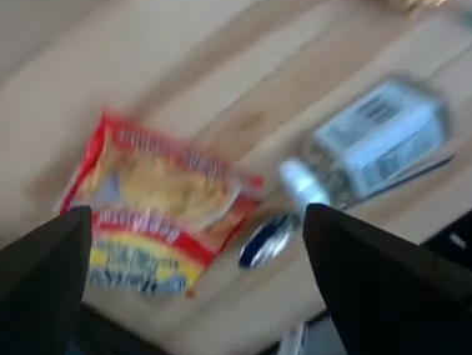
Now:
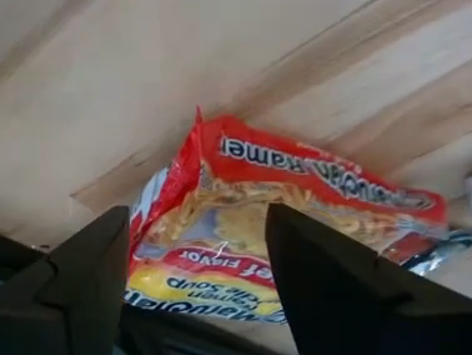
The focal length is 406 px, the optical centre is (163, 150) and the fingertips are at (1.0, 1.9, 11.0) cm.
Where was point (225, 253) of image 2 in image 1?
[127, 209]
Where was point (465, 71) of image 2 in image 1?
[252, 93]
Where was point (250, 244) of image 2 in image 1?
[142, 201]
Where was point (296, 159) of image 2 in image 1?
[168, 147]
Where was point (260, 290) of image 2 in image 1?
[155, 248]
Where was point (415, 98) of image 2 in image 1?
[231, 109]
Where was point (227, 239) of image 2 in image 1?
[127, 197]
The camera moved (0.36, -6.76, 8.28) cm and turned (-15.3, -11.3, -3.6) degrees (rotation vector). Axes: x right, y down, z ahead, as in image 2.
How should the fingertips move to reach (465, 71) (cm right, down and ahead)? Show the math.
Match in image 1: (252, 93)
Lens distortion: small
Without the rotation = (252, 93) rotated by (15.3, 11.3, 3.6) degrees = (360, -24)
Parallax in x = 360 − 465 = -105 px
Pixels from centre = 360 − 163 = 197 px
Depth = (focal length × move right − pixels from centre × move ahead) ÷ parallax = (406 × 0.36 − 197 × 8.28) ÷ (-105) = (146.16 − 1631.16) ÷ (-105) = -1485 ÷ (-105) = 14.1 cm
Right of the camera = (x − centre x) × depth ÷ focal length = (465 − 163) × 14.1 ÷ 406 = 10.5 cm
Down from the camera = (y − centre y) × depth ÷ focal length = (71 − 150) × 14.1 ÷ 406 = -2.7 cm
Offset = (right, down, depth) − fingertips = (10.5, -2.7, 14.1) − (1.0, 1.9, 11.0) = (9.5, -4.6, 3.1) cm
Is that point where the fingertips would close? no
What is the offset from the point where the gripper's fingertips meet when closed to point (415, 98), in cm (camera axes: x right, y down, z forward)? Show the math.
Match in image 1: (231, 109)
Lens distortion: small
Without the rotation = (231, 109) rotated by (15.3, 11.3, 3.6) degrees = (332, -5)
Parallax in y = -5 − 98 = -103 px
Pixels from centre = -5 − 150 = -155 px
Depth = (focal length × move down − pixels from centre × move ahead) ÷ parallax = (406 × (-6.76) − (-155) × 8.28) ÷ (-103) = (-2744.56 − (-1283.4)) ÷ (-103) = -1461.16 ÷ (-103) = 14.2 cm
Right of the camera = (x − centre x) × depth ÷ focal length = (415 − 163) × 14.2 ÷ 406 = 8.8 cm
Down from the camera = (y − centre y) × depth ÷ focal length = (98 − 150) × 14.2 ÷ 406 = -1.8 cm
Offset = (right, down, depth) − fingertips = (8.8, -1.8, 14.2) − (1.0, 1.9, 11.0) = (7.8, -3.7, 3.2) cm
Is that point where the fingertips would close? no
